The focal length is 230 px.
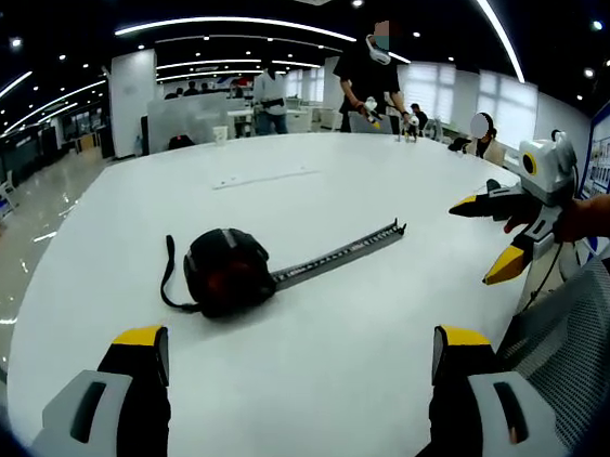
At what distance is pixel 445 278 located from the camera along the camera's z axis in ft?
0.934

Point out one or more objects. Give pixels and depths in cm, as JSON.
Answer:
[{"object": "person", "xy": [362, 79], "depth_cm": 137.1}]

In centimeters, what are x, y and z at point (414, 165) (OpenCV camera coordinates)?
(44.8, -25.8, 83.7)

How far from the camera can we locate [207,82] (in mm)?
4951

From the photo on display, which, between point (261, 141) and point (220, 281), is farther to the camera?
point (261, 141)

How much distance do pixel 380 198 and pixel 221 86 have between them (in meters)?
6.443

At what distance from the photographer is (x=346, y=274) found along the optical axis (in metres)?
0.296

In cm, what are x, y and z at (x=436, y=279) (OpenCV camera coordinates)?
(18.7, 7.5, 28.4)

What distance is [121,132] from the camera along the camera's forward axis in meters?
3.340

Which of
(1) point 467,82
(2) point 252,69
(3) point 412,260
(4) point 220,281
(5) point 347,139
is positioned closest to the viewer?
(4) point 220,281

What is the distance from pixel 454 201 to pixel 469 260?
285 mm

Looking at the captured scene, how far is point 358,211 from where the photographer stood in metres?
0.448

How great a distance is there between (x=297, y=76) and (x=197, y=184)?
6.391 m

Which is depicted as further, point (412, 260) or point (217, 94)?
point (217, 94)

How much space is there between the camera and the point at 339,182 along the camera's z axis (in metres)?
0.587

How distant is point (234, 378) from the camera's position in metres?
0.171

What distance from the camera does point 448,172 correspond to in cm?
80.9

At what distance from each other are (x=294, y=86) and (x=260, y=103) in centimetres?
376.4
